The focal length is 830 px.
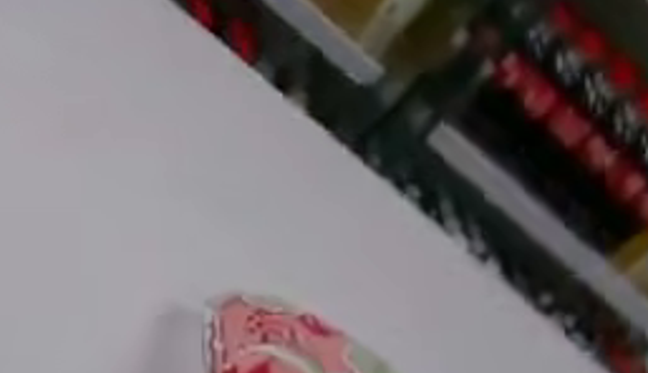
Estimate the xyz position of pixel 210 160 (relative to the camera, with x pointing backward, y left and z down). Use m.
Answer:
(-0.388, 0.053, -0.012)

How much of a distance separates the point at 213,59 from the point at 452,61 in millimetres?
729

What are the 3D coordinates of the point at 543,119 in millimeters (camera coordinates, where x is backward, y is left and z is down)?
(-1332, -330, -97)

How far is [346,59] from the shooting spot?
123.2 cm

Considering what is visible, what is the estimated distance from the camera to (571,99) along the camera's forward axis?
1326mm

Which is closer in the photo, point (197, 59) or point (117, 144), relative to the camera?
point (117, 144)

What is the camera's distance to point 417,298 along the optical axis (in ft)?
1.486

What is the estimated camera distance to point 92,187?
0.970 ft

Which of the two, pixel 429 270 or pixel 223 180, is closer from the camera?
pixel 223 180

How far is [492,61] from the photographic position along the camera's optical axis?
1181 millimetres

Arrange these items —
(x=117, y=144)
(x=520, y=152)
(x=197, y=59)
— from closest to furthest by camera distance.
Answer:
(x=117, y=144) < (x=197, y=59) < (x=520, y=152)

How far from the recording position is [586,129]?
1.344 meters

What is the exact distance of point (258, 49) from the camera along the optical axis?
138.7cm

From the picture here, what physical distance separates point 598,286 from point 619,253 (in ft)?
0.236

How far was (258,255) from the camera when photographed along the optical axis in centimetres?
35.2

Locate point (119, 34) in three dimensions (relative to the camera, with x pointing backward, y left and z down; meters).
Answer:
(-0.412, 0.100, -0.074)

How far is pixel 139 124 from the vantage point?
0.359 meters

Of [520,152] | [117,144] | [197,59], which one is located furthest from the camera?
[520,152]

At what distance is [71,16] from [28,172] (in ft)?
0.448

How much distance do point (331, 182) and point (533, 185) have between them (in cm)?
95.7

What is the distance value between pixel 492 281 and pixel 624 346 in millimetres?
1168

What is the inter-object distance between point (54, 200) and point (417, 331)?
0.212 m
